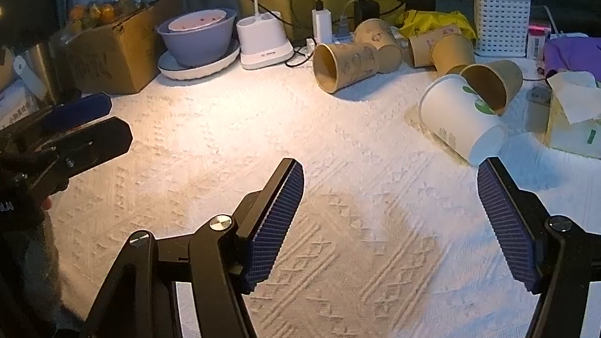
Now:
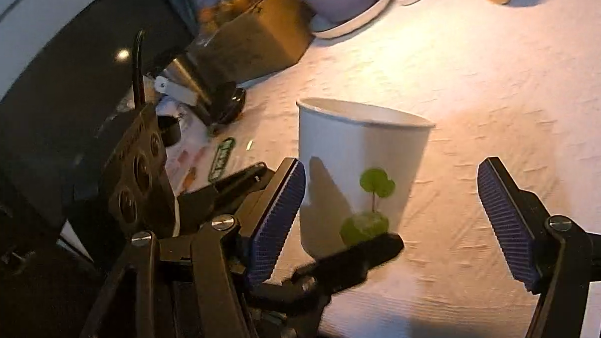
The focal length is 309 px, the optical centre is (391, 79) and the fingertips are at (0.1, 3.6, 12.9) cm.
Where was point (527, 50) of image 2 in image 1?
[338, 139]
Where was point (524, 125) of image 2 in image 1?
[318, 204]
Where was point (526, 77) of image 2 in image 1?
[330, 163]
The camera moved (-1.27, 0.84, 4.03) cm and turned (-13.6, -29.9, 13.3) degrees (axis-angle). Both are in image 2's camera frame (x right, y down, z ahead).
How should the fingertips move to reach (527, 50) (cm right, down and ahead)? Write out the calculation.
Match in image 1: (338, 139)
Lens distortion: too large to triangulate
Depth by eye ≈ 30.0 cm
Right of the camera ≈ 14.3 cm
Down from the camera ≈ -3.1 cm
Offset = (right, down, depth) − fingertips = (14.3, -3.1, 30.0) − (0.1, 3.6, 12.9) = (14.2, -6.7, 17.1) cm
Between the fingers? no
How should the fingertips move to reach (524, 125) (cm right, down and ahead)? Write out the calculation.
Match in image 1: (318, 204)
Lens distortion: too large to triangulate
Depth by eye ≈ 23.5 cm
Right of the camera ≈ 11.0 cm
Down from the camera ≈ 3.7 cm
Offset = (right, down, depth) − fingertips = (11.0, 3.7, 23.5) − (0.1, 3.6, 12.9) = (10.9, 0.1, 10.6) cm
Between the fingers? no
